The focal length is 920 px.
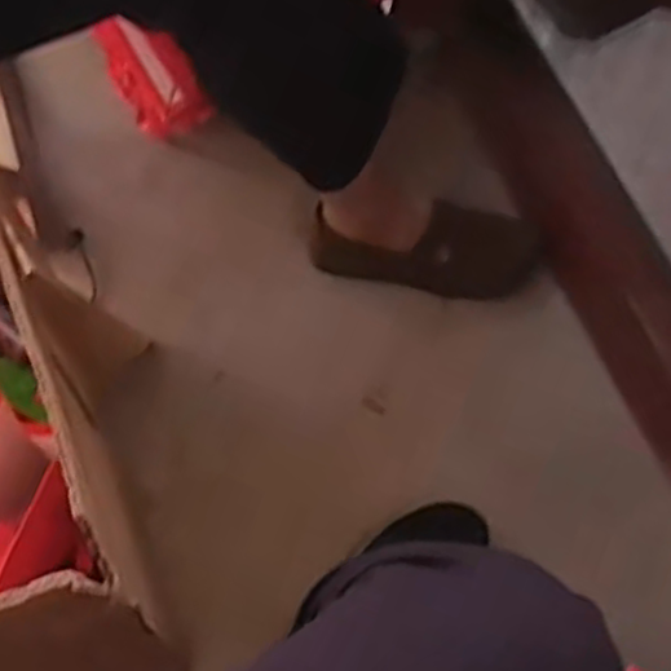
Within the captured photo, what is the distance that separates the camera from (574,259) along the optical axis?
99.9 centimetres

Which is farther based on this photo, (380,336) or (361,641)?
(380,336)

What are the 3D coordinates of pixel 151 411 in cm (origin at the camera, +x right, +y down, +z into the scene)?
(-19.7, 8.3, 96.8)

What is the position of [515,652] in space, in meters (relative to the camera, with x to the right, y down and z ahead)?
(0.083, 0.148, 0.426)

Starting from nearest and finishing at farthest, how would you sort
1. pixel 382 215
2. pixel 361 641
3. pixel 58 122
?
pixel 361 641 → pixel 382 215 → pixel 58 122

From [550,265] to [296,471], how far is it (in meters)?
0.360

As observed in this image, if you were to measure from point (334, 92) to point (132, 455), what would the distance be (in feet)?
1.370

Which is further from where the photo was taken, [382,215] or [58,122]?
[58,122]

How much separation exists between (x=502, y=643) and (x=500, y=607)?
17mm

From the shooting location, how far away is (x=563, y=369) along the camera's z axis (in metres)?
0.954

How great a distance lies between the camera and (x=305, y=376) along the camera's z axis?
3.215 ft

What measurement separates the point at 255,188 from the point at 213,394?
0.817ft

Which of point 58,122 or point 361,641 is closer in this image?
point 361,641

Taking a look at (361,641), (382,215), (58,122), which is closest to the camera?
(361,641)

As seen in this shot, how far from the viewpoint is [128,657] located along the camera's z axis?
23.42 inches

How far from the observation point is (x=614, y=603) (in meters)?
0.875

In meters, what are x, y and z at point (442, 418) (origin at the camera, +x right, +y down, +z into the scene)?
(0.107, 0.086, 0.942)

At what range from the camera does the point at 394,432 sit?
94.5 cm

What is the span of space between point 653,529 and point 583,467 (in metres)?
0.084

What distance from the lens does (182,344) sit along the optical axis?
0.991 metres

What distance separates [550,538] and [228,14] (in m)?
0.555

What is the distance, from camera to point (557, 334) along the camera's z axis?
978 mm

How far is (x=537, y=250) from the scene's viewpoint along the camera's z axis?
1022mm
